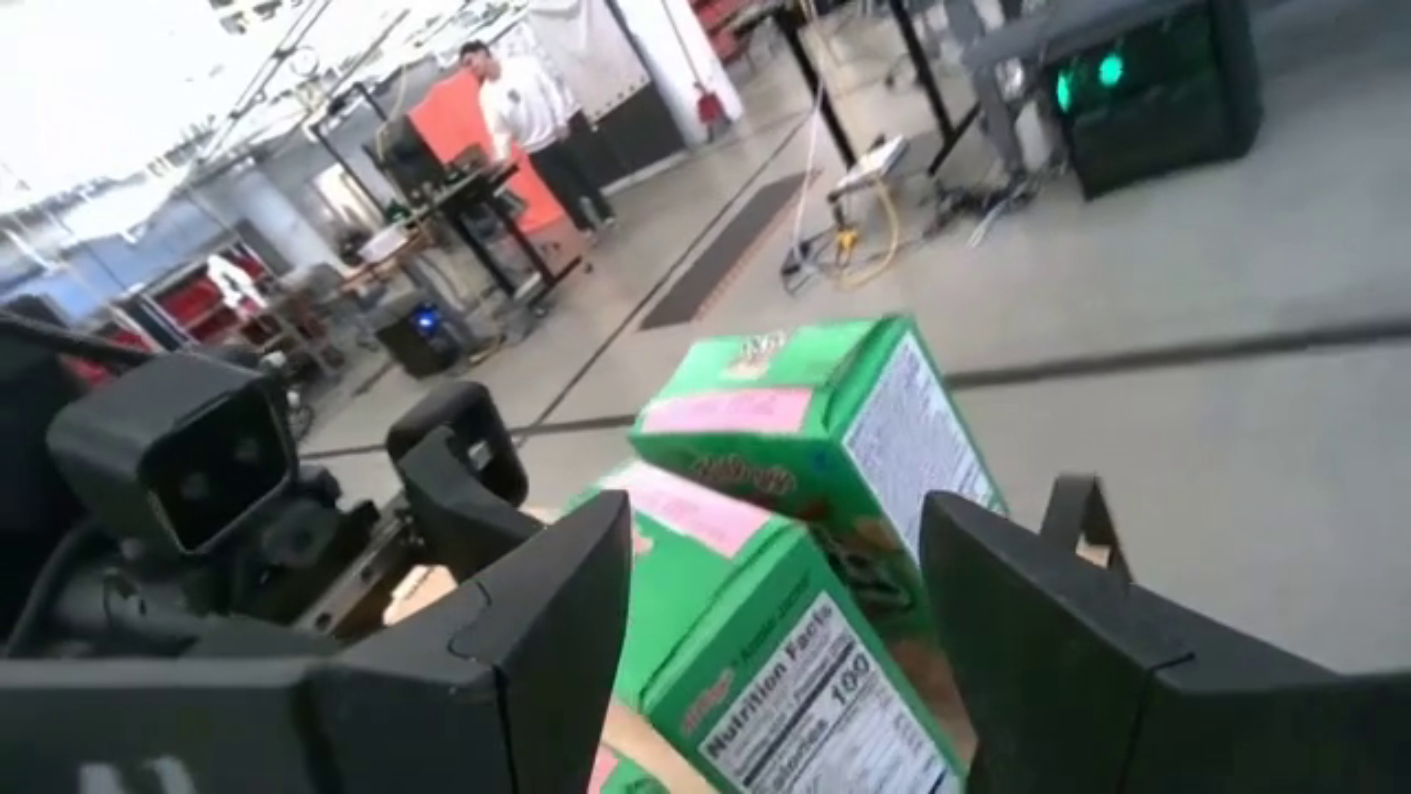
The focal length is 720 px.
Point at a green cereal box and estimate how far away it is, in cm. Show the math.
Pixel: (761, 680)
Endpoints: (652, 722), (846, 591)
Apparent size = √((846 - 652)² + (722 - 591)²) = 234 px
Real size ≈ 4.5 cm
Distance = focal length × real size / apparent size = 720 × 4.5 / 234 = 13.8 cm
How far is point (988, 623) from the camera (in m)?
0.08
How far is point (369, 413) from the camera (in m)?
4.46
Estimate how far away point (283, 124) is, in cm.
492.8
